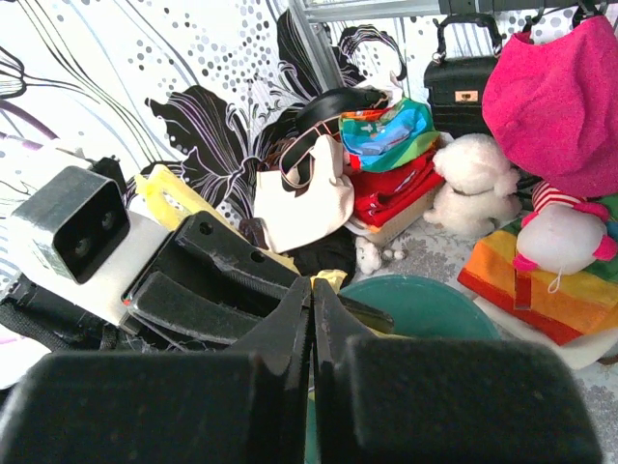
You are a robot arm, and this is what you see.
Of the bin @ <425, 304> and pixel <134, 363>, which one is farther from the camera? bin @ <425, 304>
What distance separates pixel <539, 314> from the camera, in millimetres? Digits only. 571
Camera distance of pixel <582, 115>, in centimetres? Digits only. 43.8
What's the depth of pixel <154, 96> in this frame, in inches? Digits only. 29.2
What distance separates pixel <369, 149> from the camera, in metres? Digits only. 0.788
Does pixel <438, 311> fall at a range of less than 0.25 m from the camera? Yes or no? No.
